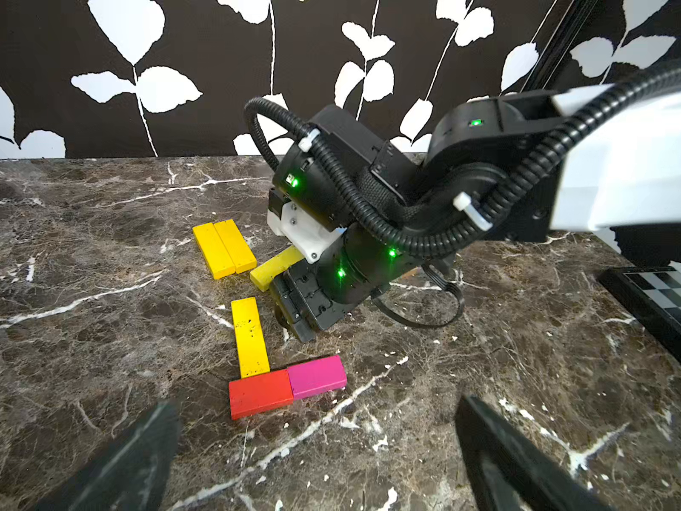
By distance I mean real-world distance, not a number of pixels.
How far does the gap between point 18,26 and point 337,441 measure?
66.9 cm

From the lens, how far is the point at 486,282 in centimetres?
48.3

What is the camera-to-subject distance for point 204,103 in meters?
0.522

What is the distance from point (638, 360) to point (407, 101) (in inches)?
23.47

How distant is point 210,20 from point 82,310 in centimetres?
45.8

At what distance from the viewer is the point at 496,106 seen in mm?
171

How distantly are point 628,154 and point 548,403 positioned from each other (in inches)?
12.93

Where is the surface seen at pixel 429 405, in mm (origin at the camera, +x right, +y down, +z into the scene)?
(95, 153, 328)

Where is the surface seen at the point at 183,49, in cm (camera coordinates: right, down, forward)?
(-27.0, -33.1, 45.7)

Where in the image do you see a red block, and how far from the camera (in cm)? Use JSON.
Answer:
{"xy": [260, 393], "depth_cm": 27.7}

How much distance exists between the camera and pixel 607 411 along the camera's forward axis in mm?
376

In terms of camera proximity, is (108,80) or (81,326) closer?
(81,326)

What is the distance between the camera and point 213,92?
0.517m

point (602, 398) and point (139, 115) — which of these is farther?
point (139, 115)

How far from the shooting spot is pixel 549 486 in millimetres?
65

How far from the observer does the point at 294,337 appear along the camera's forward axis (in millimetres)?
340

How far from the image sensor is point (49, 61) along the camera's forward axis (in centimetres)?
39.6

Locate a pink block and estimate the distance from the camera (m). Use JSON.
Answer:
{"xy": [318, 376], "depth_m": 0.302}

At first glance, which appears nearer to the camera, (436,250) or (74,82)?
(436,250)

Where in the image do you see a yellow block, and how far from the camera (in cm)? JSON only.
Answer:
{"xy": [250, 335], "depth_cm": 31.3}
